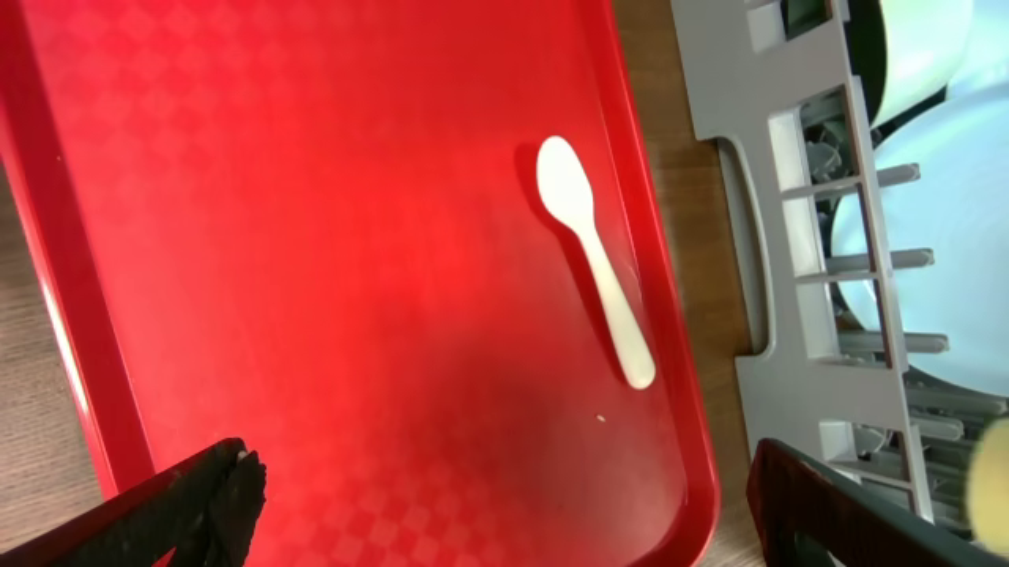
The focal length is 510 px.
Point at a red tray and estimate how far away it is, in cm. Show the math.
Location: (237, 237)
Edges: (40, 283), (673, 283)
Span in pixels = 673 - 40 = 633 px
True span ≈ 30.8 cm
Depth = focal length * true span / span in pixels = 510 * 30.8 / 633 = 24.8 cm
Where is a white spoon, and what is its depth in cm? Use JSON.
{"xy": [609, 287], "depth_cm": 30.1}
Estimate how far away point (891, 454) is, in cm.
28.0
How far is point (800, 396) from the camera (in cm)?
31.7
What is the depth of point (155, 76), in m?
0.224
